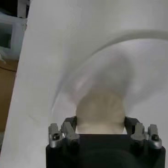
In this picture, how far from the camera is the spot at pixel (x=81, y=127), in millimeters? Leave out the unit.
222
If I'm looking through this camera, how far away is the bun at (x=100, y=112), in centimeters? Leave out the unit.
22.2
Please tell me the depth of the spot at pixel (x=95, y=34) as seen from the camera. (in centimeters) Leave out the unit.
26.5
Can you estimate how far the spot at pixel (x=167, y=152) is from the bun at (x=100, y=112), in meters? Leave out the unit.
0.149
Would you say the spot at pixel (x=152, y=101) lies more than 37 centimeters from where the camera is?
No
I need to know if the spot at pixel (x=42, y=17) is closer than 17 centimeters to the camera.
No
